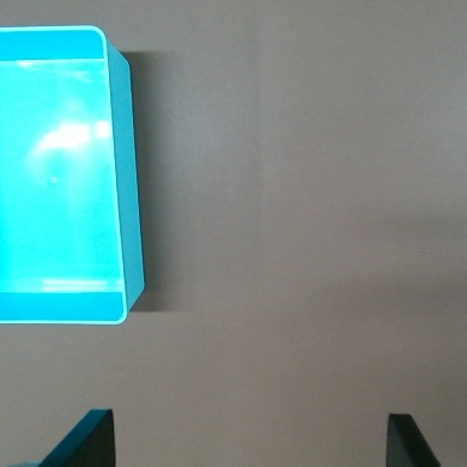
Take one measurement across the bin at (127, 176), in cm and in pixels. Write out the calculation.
True size ≈ 32.7 cm
Opposite edges: (14, 27), (21, 322)
Size in the image = √((21 − 14)² + (322 − 27)²) = 295 px
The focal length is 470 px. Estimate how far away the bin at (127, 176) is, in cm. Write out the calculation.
Distance from the camera = focal length × true size / size in the image = 470 × 32.7 / 295 = 52.1 cm
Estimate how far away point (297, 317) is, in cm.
63.8
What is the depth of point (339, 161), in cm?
59.3
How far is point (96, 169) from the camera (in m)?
0.602
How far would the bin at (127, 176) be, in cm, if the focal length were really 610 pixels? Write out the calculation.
Distance from the camera = focal length × true size / size in the image = 610 × 32.7 / 295 = 67.6 cm
